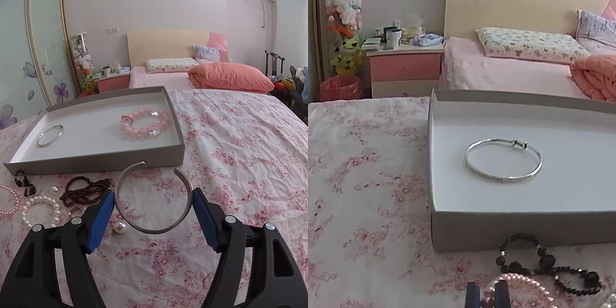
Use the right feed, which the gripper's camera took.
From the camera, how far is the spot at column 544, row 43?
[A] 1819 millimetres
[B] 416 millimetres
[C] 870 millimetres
[A]

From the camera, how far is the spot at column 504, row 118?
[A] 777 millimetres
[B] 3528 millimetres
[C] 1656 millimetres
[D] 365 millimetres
[D]

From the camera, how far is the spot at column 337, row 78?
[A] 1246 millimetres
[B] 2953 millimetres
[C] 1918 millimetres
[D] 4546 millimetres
[C]

